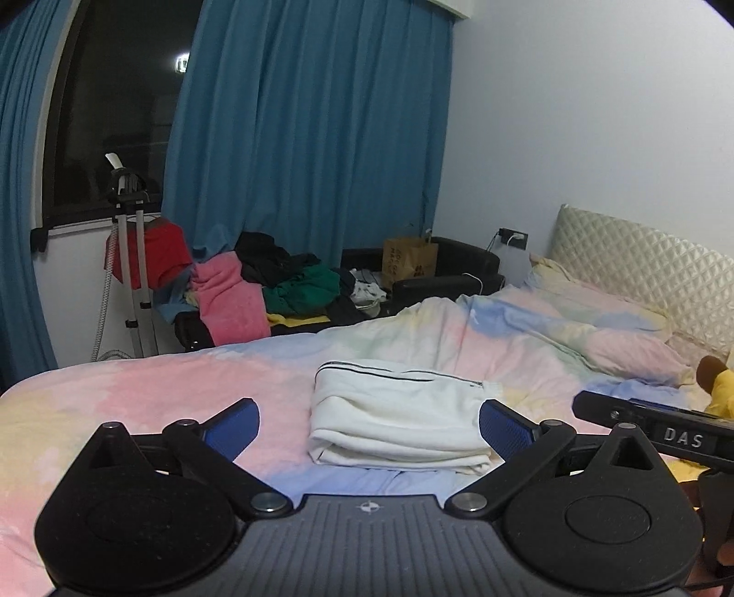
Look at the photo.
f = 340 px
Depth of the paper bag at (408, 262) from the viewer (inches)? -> 69.1 in
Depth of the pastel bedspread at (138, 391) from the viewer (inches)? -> 23.4 in
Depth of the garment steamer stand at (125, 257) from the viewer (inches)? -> 40.4 in
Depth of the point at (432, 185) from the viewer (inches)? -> 80.3 in
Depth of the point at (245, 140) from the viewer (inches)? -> 58.1 in
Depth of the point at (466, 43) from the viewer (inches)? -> 63.4 in
